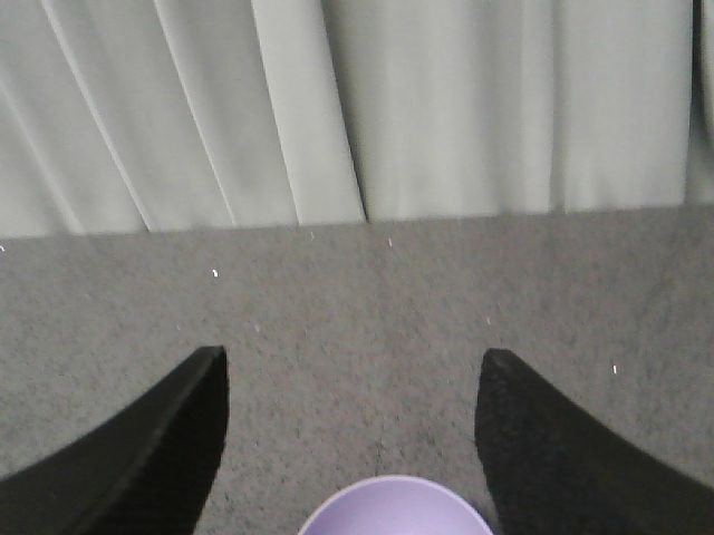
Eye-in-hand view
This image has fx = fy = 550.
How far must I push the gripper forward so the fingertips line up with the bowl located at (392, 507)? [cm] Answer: 18.8cm
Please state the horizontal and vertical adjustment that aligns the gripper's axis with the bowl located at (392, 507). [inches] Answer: 1.0in to the right / 9.1in down
